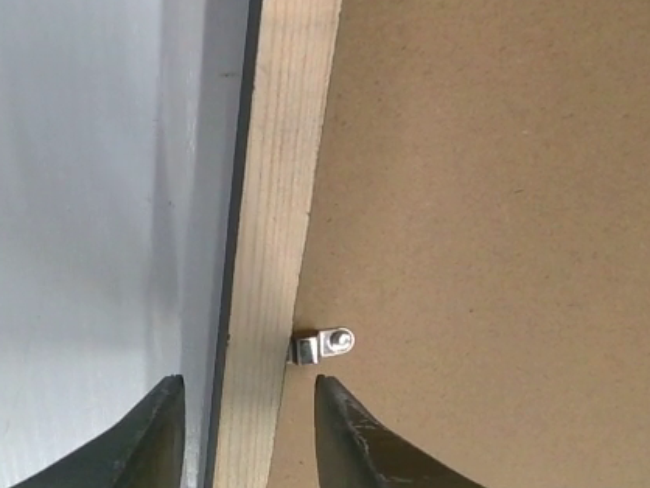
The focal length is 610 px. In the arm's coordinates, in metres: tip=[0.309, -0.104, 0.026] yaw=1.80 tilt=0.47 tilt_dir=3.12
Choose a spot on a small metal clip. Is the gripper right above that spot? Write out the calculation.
Small metal clip: pixel (330, 342)
Going straight down, the gripper lands at: (249, 392)
Error right in the picture: about 0.023 m
Error up in the picture: about 0.006 m
Picture right, in the arm's axes = (cos(yaw), sin(yaw)) = (cos(1.80), sin(1.80)) = (-0.227, 0.974)
Picture up, in the arm's axes = (-sin(yaw), cos(yaw)) = (-0.974, -0.227)
Move = error right * picture right + error up * picture up = 0.023 * (-0.227, 0.974) + 0.006 * (-0.974, -0.227) = (-0.011, 0.021) m
New position = tip + move = (0.309, -0.104) + (-0.011, 0.021) = (0.298, -0.083) m
Distance to move = sqrt((-0.011)^2 + 0.021^2) = 0.024 m
Lined up (within 0.02 m)? 0.024 >= 0.02, so no
